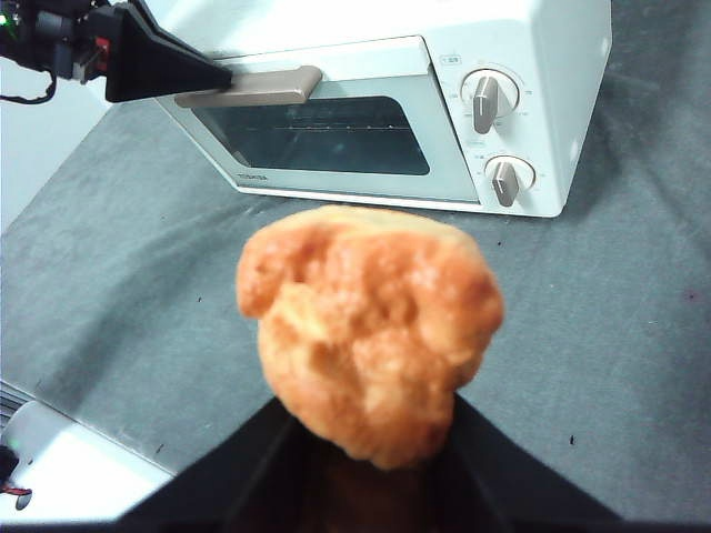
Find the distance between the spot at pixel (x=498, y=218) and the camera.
0.450 m

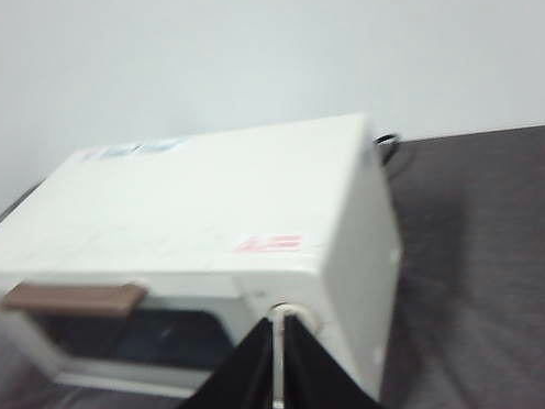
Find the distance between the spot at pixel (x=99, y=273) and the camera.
0.383 m

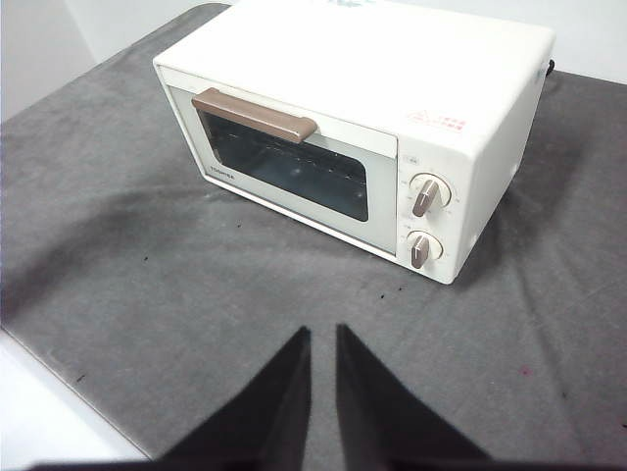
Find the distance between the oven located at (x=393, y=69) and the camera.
0.407 m

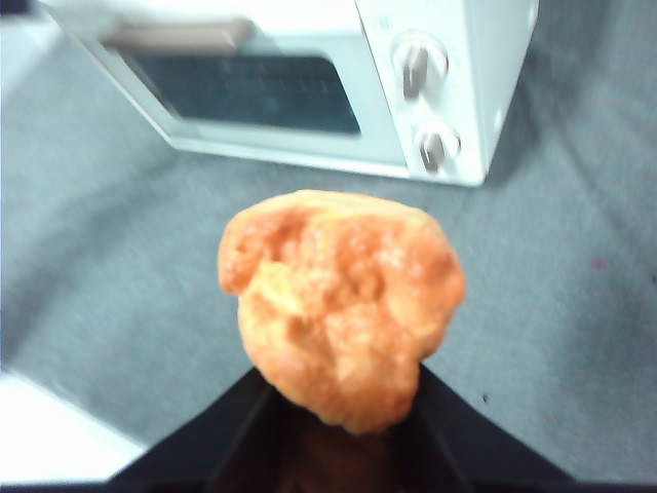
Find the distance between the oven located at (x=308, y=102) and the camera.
0.386 m

